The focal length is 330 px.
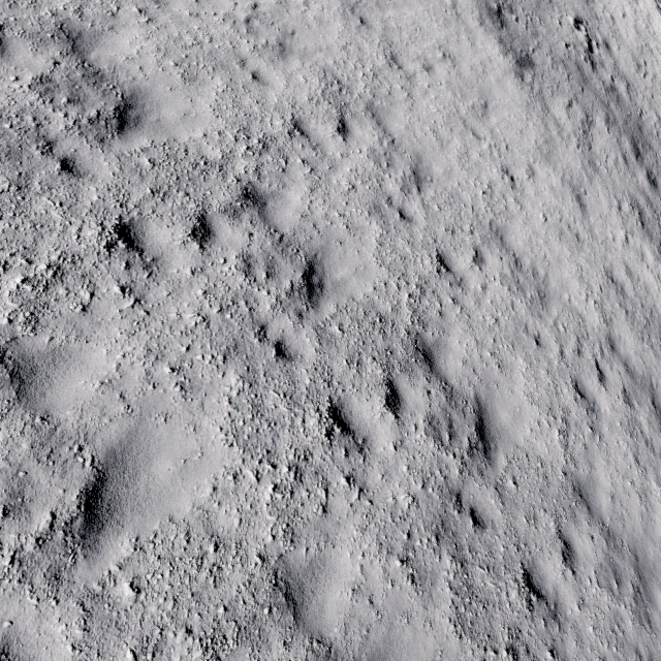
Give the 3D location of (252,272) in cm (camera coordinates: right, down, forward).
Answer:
(-127, -95, 536)

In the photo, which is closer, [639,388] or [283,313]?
[283,313]

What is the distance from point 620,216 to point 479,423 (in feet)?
31.3

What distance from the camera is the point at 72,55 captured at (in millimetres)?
5527

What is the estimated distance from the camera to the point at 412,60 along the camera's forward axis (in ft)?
29.3

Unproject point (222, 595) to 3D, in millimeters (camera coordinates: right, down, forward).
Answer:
(-1228, 3015, 3762)

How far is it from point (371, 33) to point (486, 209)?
5.53 m

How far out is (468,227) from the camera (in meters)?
7.74

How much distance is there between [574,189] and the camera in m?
9.98

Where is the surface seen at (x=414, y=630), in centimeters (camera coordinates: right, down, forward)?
(111, 396, 436)

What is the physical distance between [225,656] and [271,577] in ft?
2.63

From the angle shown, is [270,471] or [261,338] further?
[261,338]

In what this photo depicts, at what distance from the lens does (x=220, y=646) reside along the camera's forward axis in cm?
360

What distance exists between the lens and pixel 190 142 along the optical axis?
5.79 metres

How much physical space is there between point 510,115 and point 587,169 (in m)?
3.21

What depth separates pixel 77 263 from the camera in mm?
4434

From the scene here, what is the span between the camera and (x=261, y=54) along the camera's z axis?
23.2 feet

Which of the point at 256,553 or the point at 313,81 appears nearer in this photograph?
the point at 256,553

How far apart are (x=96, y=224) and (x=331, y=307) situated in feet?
12.0

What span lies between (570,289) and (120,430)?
32.9 feet

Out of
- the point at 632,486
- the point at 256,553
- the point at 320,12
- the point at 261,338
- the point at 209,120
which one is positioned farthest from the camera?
the point at 320,12

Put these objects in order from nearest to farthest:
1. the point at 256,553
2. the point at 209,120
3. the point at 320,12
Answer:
the point at 256,553 < the point at 209,120 < the point at 320,12

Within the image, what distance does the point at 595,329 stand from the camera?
328 inches
